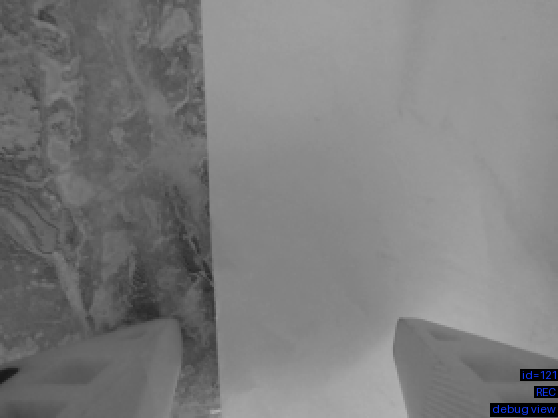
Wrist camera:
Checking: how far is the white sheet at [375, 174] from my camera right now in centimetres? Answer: It's about 10 cm away.
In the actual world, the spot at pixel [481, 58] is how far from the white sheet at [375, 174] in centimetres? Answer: It comes to 5 cm.
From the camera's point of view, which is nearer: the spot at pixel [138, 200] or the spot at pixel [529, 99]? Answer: The spot at pixel [138, 200], I think.
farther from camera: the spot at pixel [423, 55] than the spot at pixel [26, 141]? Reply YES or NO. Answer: YES
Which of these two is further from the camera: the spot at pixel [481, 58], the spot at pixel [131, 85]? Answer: The spot at pixel [481, 58] sits farther back.
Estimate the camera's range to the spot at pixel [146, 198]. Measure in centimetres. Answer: Depth: 9 cm.
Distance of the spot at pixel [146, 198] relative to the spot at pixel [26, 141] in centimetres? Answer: Estimated: 3 cm.
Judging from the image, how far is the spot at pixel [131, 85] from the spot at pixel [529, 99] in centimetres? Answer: Approximately 13 cm.
